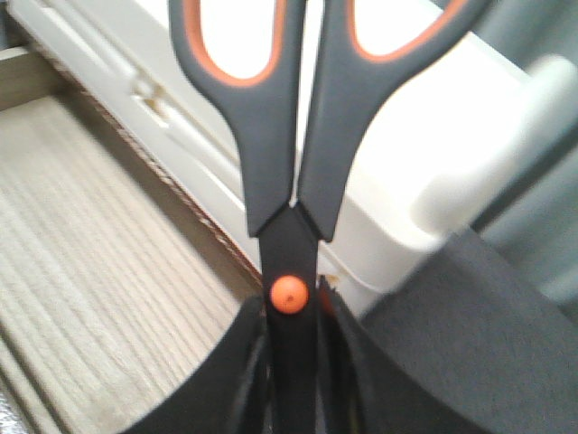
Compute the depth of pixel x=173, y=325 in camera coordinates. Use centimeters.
approx. 32.8 centimeters
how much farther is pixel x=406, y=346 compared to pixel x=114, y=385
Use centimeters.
approx. 8.4 centimeters
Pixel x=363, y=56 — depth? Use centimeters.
approx. 10.7 centimeters
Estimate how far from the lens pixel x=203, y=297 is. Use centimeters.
approx. 34.7 centimeters
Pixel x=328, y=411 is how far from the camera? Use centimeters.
approx. 9.5 centimeters
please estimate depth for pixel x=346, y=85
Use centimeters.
approx. 10.8 centimeters
